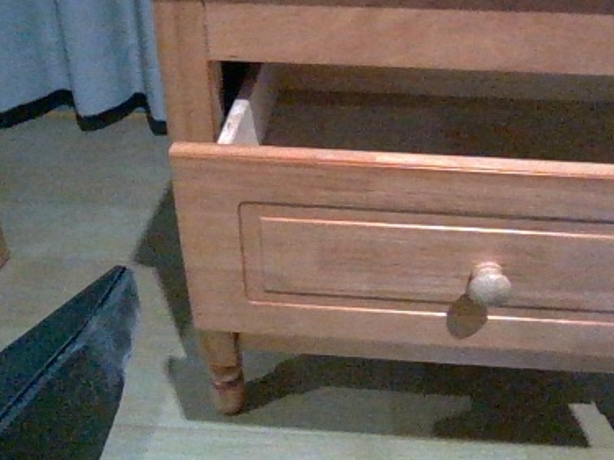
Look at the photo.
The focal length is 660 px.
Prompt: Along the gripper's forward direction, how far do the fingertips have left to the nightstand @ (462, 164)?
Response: Around 23.5 cm

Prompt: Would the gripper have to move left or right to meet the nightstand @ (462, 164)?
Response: Right

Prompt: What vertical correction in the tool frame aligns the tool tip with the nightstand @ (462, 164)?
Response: 11.5 cm down

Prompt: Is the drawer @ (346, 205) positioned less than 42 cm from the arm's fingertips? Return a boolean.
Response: True

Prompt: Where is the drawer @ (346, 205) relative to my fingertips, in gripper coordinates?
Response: 0.3 cm left, 14.5 cm down, 23.9 cm forward

